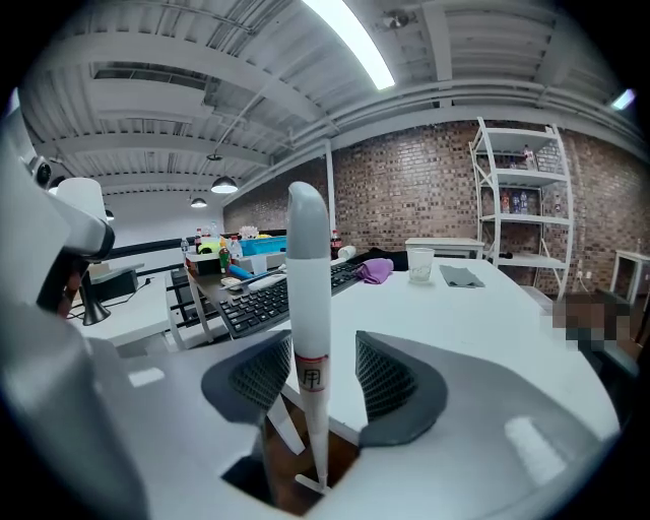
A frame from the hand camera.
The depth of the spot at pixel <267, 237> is 1.22m.
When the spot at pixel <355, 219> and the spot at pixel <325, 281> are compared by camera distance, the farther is the spot at pixel <355, 219>.
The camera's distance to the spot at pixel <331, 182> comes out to 2.39m.
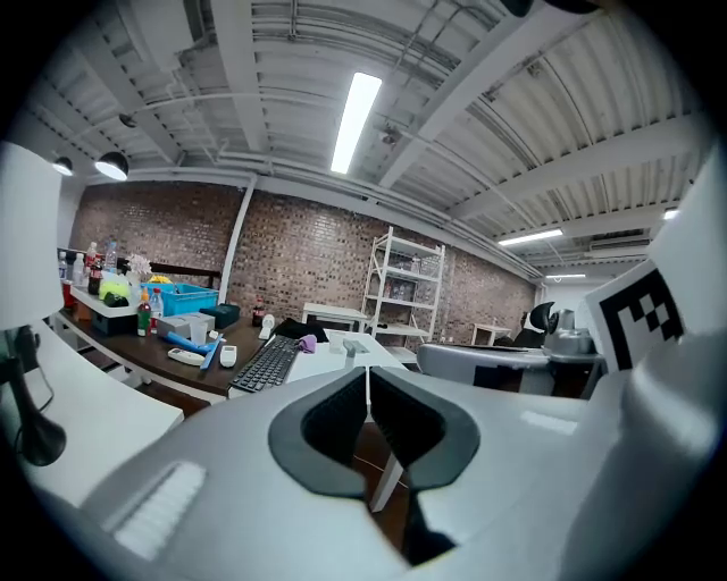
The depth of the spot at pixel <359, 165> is 2.32m.
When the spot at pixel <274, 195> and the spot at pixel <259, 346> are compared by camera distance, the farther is the spot at pixel <274, 195>.
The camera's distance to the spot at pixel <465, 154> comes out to 1.70m.
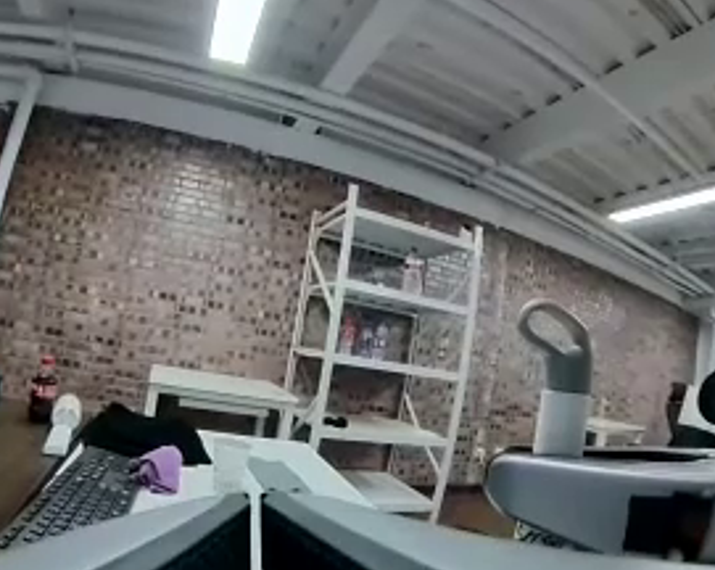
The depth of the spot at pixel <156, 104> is 2.38m.
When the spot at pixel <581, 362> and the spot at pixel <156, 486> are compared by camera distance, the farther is the spot at pixel <156, 486>.
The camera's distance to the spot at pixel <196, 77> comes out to 2.17m.
